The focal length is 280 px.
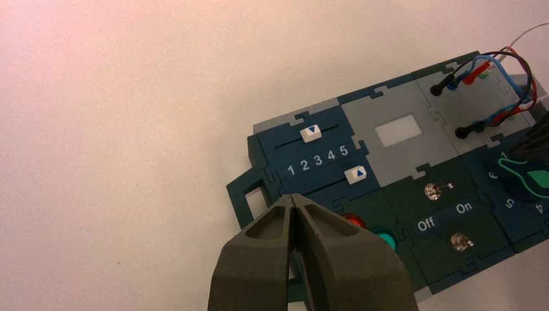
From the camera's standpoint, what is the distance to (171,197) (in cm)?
34.9

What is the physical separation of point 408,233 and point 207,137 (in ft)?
0.86

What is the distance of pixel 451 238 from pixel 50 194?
17.96 inches

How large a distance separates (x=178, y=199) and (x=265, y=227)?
10.96 inches

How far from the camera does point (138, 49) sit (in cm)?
40.6

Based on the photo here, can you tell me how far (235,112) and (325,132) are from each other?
0.14m

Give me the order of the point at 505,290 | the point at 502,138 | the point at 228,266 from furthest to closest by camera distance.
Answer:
the point at 505,290 > the point at 502,138 > the point at 228,266

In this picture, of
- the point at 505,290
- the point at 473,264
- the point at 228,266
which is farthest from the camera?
the point at 505,290

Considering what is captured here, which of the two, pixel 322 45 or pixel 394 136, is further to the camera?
pixel 322 45

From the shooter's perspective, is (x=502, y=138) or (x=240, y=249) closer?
(x=240, y=249)

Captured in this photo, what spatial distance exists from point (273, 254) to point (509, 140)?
35.4 cm

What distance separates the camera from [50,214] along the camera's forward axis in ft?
1.10

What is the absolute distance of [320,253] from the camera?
3.37 inches

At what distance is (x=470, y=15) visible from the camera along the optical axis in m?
0.47

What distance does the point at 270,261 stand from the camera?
0.08 meters

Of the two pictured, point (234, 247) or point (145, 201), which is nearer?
point (234, 247)

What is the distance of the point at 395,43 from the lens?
440 millimetres

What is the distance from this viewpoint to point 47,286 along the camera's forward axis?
31.2 cm

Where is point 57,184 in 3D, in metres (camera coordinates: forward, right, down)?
(0.345, -0.269, 0.033)

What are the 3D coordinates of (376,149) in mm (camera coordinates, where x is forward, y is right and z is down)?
(296, 108, -9)

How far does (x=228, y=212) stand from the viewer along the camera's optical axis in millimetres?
349

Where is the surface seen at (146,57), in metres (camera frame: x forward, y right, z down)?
(0.403, -0.184, -0.145)

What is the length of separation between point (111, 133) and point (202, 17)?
0.728 feet
